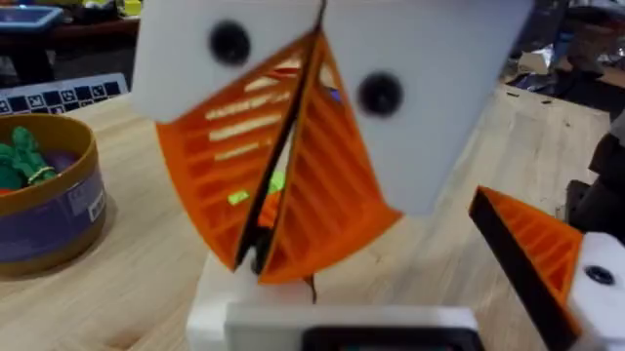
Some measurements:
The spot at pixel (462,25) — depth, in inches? 3.5 in
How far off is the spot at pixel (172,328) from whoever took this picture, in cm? 29.6 cm
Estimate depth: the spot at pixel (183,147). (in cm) 12.5 cm
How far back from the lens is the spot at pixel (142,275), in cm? 33.5 cm
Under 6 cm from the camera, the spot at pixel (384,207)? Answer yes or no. no
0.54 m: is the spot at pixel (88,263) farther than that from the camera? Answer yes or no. no
